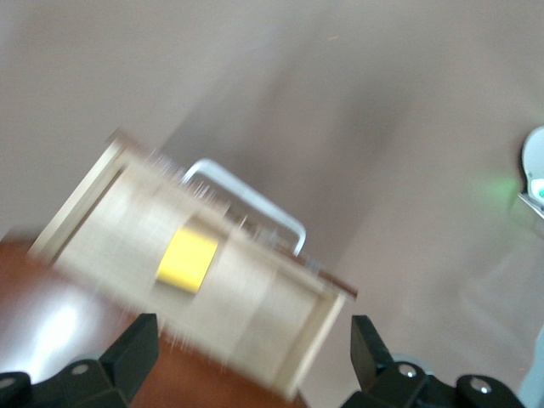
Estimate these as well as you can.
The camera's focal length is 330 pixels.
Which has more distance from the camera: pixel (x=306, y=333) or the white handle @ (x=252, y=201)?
The white handle @ (x=252, y=201)
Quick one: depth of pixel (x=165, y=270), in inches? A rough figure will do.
15 inches
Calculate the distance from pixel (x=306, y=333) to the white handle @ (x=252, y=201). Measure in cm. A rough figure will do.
23 centimeters
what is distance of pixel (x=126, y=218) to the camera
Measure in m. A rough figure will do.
0.38 meters
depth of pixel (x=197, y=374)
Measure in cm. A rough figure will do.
32 centimeters
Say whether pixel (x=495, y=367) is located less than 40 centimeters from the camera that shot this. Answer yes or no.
No
